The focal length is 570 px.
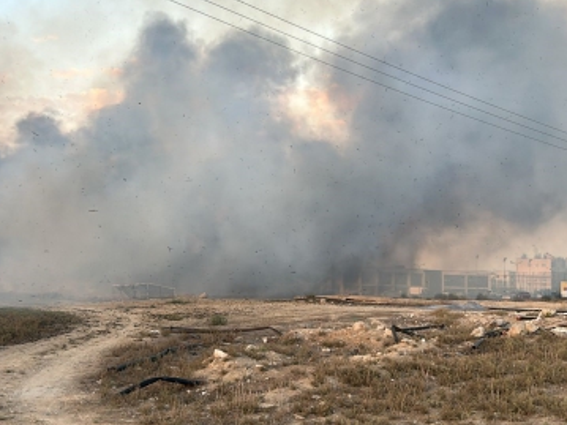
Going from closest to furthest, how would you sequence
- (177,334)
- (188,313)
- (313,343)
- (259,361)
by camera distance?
(259,361)
(313,343)
(177,334)
(188,313)

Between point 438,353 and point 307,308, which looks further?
point 307,308

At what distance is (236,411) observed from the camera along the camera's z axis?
1438 centimetres

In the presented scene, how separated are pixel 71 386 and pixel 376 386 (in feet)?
33.4

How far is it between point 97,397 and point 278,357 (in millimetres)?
7402

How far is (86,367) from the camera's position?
2303cm

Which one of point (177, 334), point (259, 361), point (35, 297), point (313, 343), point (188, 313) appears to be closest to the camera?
point (259, 361)

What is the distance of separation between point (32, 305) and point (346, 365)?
51726mm

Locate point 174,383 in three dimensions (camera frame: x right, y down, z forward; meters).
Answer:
(-3.44, 5.48, 18.36)

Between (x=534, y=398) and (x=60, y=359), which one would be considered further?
(x=60, y=359)

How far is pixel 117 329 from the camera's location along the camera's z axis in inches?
1492

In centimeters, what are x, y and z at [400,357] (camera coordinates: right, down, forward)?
(432, 538, 2070)

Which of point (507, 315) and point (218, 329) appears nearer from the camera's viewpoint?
point (218, 329)

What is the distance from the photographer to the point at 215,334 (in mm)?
31529

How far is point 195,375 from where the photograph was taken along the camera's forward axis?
63.8 ft

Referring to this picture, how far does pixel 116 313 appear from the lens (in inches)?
2034

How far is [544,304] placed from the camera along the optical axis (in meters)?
61.5

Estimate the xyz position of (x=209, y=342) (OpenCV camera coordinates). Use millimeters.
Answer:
(-3616, 6454, 28385)

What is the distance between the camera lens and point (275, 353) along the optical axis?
23425 mm

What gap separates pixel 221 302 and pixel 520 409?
56.5 meters

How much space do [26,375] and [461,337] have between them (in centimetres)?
1831

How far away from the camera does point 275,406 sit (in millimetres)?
14800

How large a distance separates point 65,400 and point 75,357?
30.0 feet
